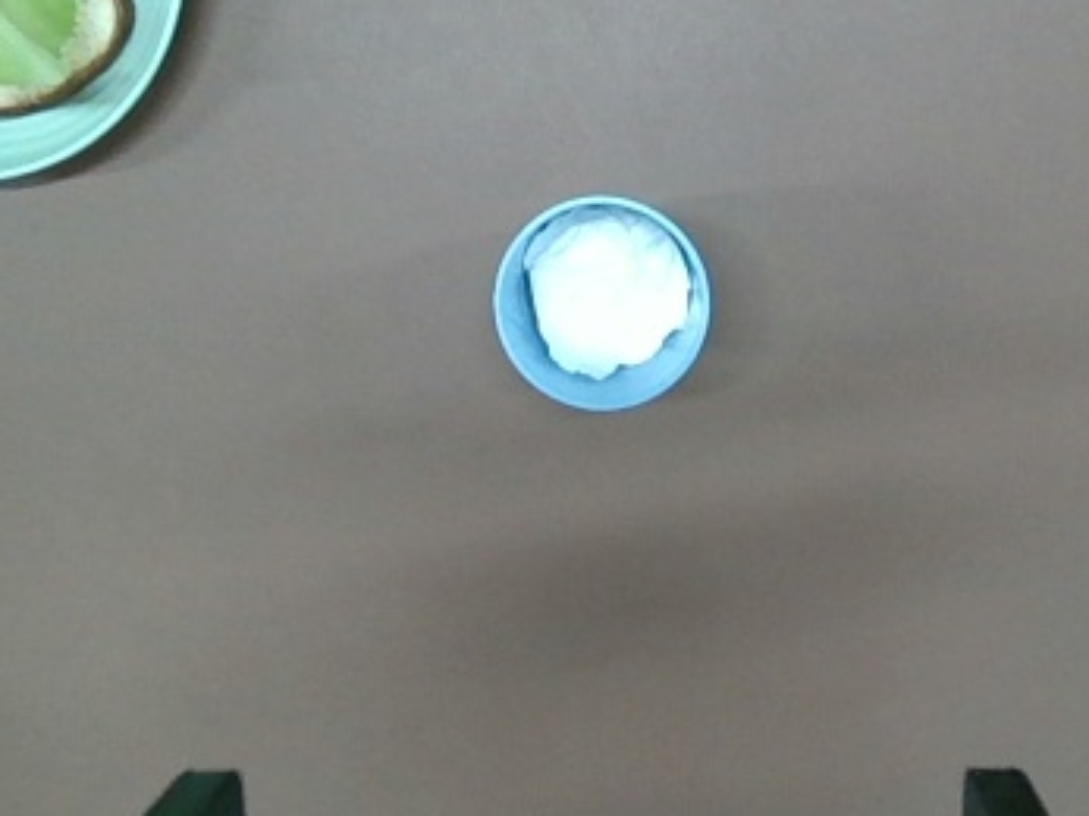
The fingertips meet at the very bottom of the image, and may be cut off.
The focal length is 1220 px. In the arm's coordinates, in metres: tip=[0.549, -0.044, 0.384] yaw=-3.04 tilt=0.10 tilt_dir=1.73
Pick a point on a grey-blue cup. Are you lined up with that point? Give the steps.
Grey-blue cup: at (604, 302)
Where the gripper would land: (654, 323)
Gap right in the picture ≈ -0.021 m
Gap up in the picture ≈ 0.009 m
Picture right, in the arm's axes = (cos(yaw), sin(yaw)) = (cos(-3.04), sin(-3.04)) = (-0.995, -0.101)
Picture up, in the arm's axes = (-sin(yaw), cos(yaw)) = (0.101, -0.995)
Move = gap right × picture right + gap up × picture up = -0.021 × (-0.995, -0.101) + 0.009 × (0.101, -0.995) = (0.022, -0.007) m
Target = tip + move = (0.549, -0.044) + (0.022, -0.007) = (0.571, -0.051) m
Length of the move = √(0.022² + (-0.007)²) = 0.023 m
Lined up (within 0.02 m)? 0.023 ≥ 0.02, so no
